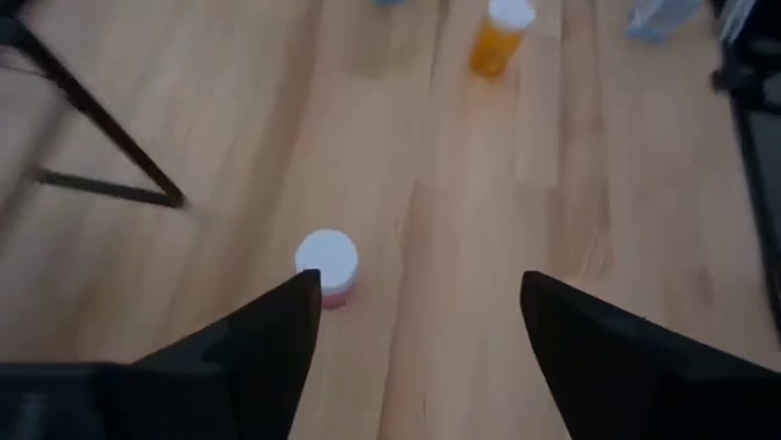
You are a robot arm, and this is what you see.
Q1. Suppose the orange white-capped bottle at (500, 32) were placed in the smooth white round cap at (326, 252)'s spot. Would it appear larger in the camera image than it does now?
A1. yes

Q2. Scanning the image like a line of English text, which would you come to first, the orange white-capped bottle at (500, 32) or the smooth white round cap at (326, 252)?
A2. the smooth white round cap

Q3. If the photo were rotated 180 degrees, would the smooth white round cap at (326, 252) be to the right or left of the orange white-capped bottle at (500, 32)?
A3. right

